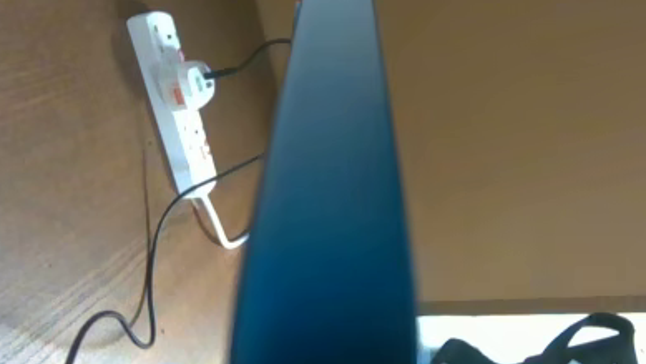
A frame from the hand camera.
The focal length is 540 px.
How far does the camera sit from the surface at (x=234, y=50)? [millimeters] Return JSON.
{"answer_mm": 829}
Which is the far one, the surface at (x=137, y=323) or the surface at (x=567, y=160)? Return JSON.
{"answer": "surface at (x=567, y=160)"}
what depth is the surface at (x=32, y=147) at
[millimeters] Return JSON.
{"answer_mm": 433}
